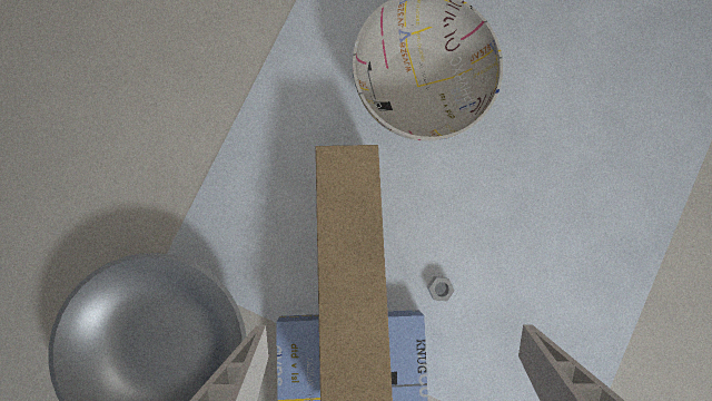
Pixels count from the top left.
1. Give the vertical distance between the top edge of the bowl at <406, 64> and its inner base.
about 3.4 cm
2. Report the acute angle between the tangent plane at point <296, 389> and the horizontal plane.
about 0 deg
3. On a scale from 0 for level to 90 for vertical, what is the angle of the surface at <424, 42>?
about 34 deg
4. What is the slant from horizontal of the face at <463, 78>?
about 39 deg
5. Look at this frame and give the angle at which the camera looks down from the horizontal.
about 86 deg
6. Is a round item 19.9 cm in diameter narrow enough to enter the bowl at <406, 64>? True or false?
false
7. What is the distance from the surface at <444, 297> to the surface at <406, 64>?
about 17.4 cm
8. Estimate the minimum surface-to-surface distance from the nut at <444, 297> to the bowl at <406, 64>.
about 9.7 cm
